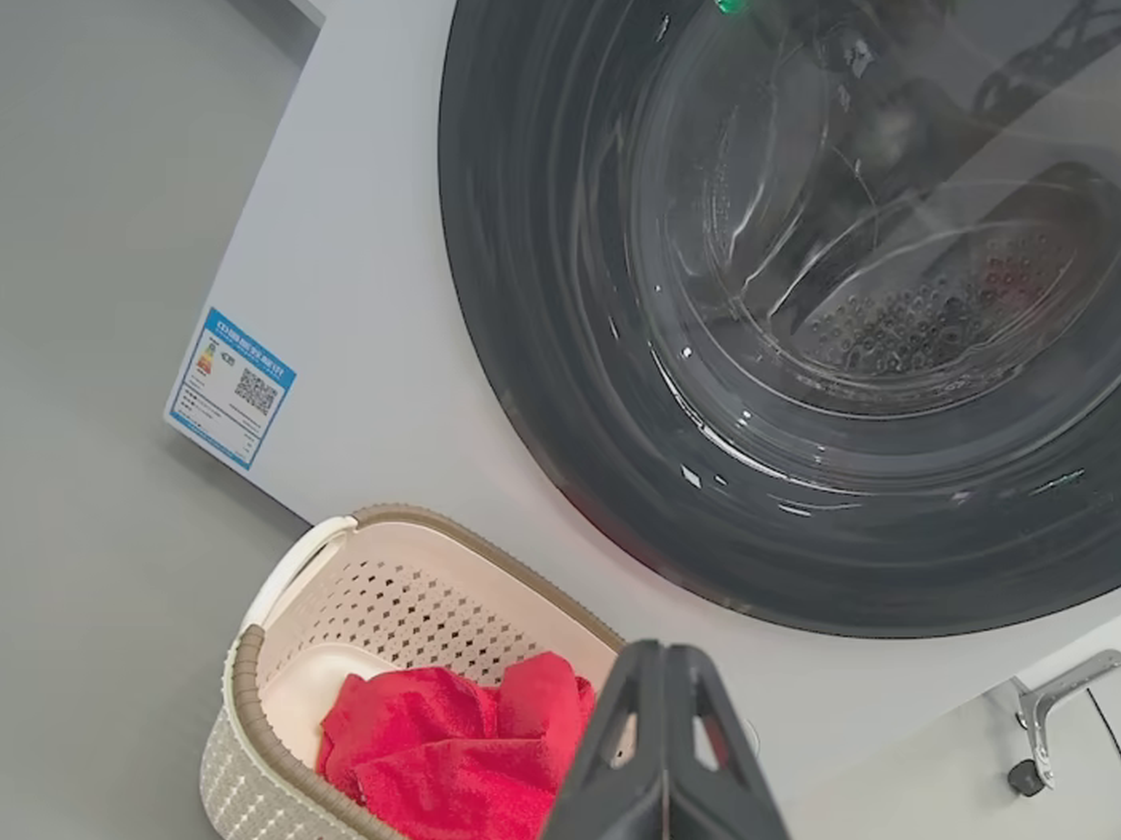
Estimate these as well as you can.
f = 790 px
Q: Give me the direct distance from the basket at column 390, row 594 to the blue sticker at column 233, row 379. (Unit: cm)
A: 17.4 cm
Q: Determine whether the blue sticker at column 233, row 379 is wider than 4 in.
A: No
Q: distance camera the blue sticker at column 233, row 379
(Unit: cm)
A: 51.2 cm
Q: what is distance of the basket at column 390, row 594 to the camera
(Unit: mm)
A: 527 mm
